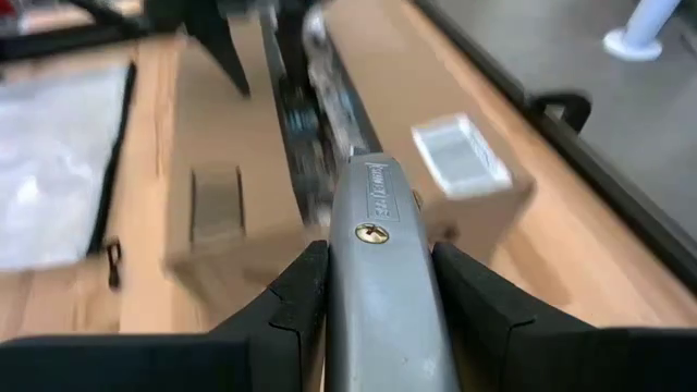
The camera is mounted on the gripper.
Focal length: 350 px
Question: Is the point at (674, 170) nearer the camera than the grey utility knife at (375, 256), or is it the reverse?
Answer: The grey utility knife at (375, 256) is closer.

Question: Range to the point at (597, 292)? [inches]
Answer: It's about 12.6 in away.

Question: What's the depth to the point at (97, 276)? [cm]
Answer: I'd say 34.8 cm.

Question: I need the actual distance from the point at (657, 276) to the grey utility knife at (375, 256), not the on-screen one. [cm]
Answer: I get 37.3 cm.

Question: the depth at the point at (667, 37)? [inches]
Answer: 81.6 in from the camera.

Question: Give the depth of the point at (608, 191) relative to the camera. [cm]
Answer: Maybe 36.8 cm.

